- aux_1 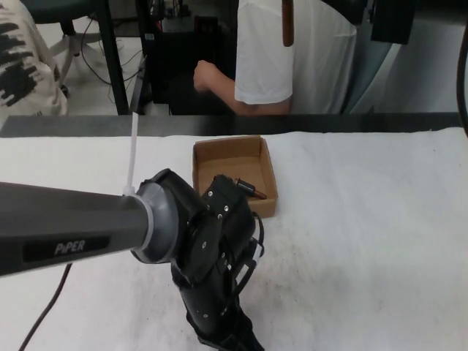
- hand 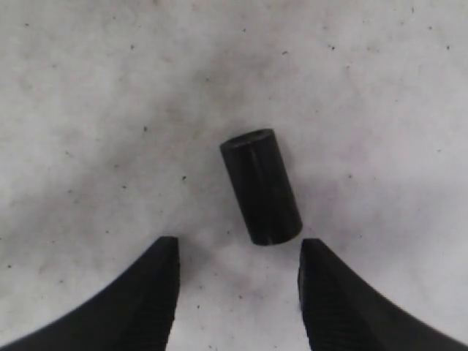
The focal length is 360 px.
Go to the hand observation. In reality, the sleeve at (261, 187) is 1.8 centimetres wide.
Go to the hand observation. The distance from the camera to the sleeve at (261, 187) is 10.9 centimetres.
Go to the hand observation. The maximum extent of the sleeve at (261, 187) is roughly 3.6 centimetres.
